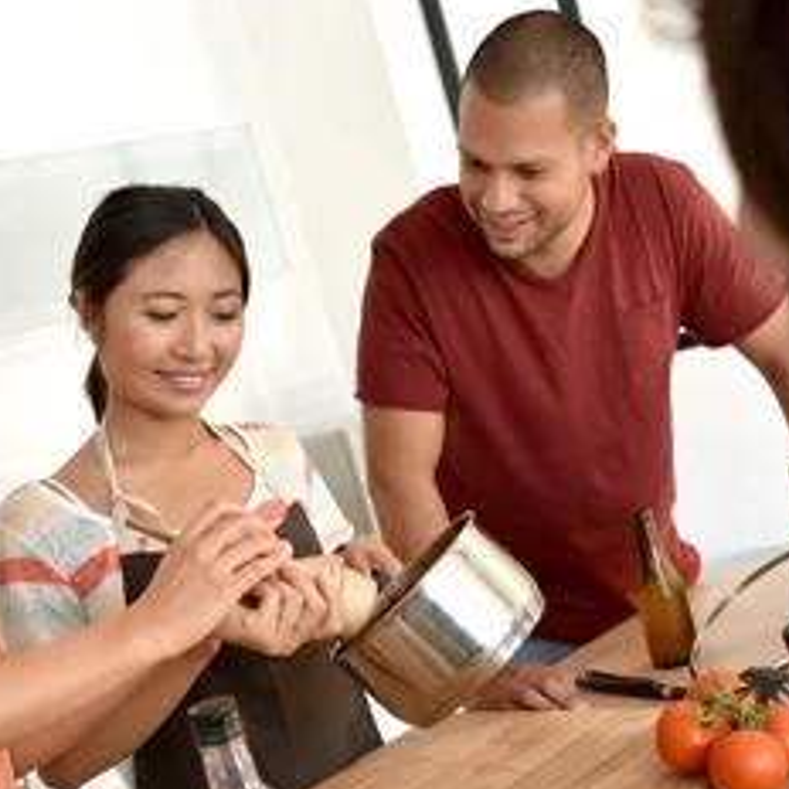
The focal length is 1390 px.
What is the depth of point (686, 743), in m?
1.308
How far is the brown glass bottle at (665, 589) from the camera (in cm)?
173.4
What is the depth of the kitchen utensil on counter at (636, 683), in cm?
167.6
